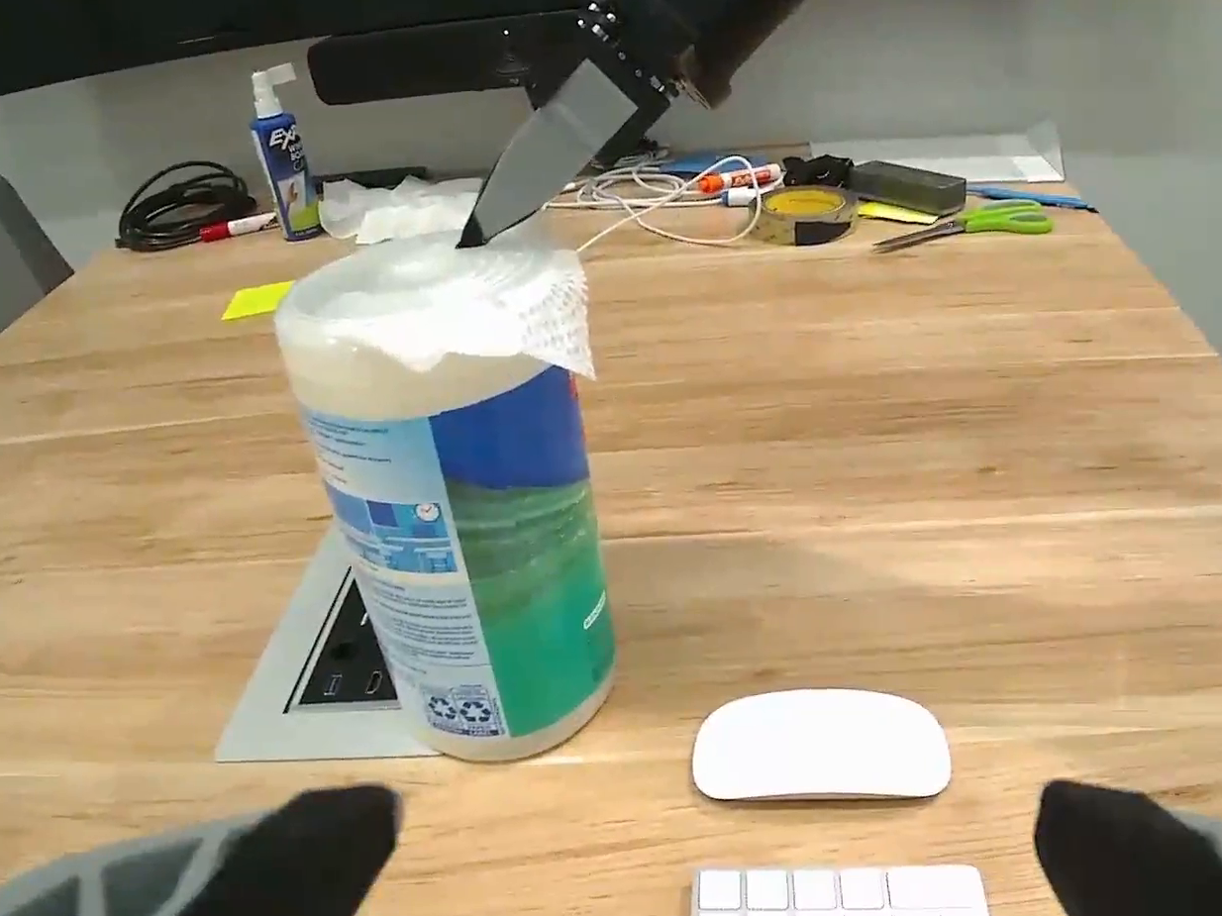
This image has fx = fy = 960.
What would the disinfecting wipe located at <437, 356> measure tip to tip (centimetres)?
Roughly 22.5 cm at its longest.

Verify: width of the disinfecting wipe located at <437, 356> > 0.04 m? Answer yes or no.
Yes

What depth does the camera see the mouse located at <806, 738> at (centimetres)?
Around 42.1 cm.

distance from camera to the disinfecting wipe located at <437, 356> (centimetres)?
That's 30.7 cm.

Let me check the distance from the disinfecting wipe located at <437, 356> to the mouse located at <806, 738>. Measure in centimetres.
That's roughly 22.6 cm.

